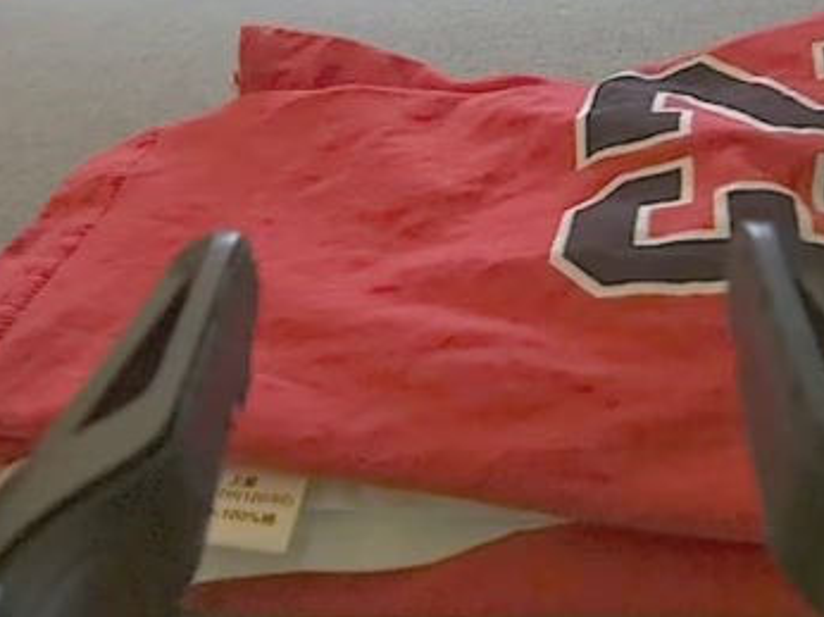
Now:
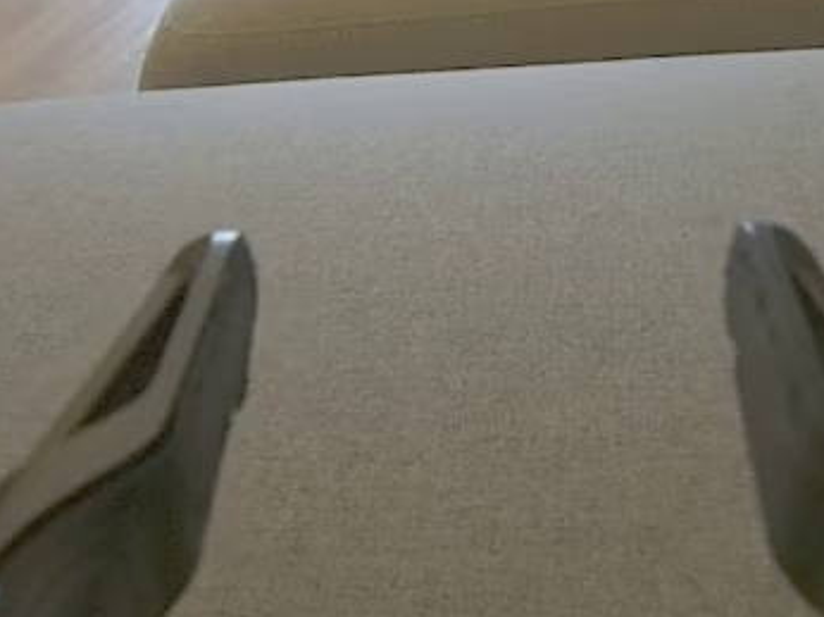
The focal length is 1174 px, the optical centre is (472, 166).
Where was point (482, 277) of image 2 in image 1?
hidden
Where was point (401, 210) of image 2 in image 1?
[628, 45]
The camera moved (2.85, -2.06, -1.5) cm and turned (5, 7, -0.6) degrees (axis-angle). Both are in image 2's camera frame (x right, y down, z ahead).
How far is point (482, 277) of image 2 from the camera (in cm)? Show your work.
Match in image 1: hidden, so can't triangulate
Depth ≈ 35.9 cm
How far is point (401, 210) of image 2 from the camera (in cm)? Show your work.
Match in image 1: (628, 45)
Lens distortion: small
Without the rotation = (628, 45) rotated by (-5, -7, 0.6) degrees = (484, 149)
Shift in x = 484 − 401 = 83 px
Pixels from centre = 484 − 472 = 12 px
Depth = (focal length × move right − pixels from centre × move ahead) / shift = (1174 × 2.85 − 12 × (-1.5)) / 83 = (3345.9 − (-18)) / 83 = 3363.9 / 83 = 40.5 cm
